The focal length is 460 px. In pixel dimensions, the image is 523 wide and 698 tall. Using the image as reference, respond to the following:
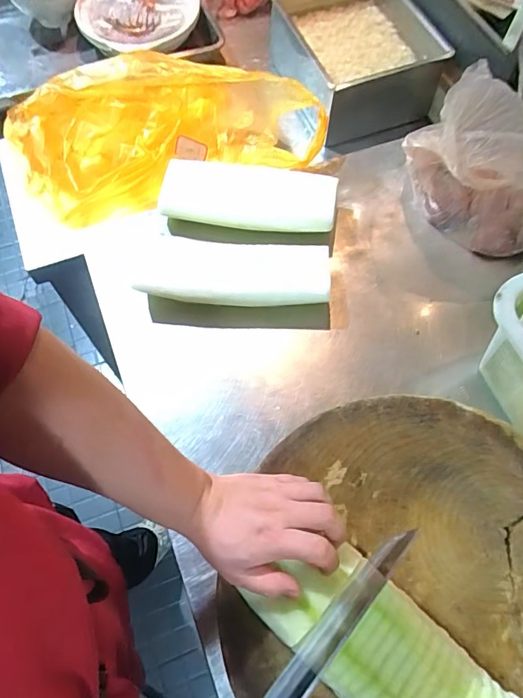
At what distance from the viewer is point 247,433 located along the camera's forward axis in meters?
0.590

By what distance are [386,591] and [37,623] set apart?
306 millimetres

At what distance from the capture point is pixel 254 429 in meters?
0.591

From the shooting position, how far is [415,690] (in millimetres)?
363

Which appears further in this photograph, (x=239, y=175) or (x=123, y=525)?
(x=123, y=525)

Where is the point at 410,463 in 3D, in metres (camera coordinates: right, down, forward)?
(0.165, 0.128, 0.500)

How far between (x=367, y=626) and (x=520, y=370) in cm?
34.6

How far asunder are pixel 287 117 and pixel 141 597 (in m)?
1.218

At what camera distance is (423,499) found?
48.4 centimetres

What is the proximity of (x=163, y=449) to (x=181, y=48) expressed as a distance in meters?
0.937

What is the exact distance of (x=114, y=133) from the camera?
2.750ft

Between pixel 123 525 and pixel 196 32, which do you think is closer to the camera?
pixel 196 32

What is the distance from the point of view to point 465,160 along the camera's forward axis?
0.658 metres

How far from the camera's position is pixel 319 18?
102.9 centimetres

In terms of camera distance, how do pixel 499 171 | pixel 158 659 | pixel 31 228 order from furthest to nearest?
pixel 158 659 > pixel 31 228 > pixel 499 171

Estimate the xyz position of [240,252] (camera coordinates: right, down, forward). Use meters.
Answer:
(-0.032, -0.144, 0.714)

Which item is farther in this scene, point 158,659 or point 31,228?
point 158,659

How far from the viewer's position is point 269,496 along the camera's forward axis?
0.410 meters

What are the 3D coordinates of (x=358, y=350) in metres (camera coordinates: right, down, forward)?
(0.140, 0.005, 0.664)

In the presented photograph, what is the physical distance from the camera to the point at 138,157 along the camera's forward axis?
0.792 meters

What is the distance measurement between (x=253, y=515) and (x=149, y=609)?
999 millimetres

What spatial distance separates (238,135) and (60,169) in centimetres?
33.2

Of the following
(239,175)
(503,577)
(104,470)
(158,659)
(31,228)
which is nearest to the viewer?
(104,470)
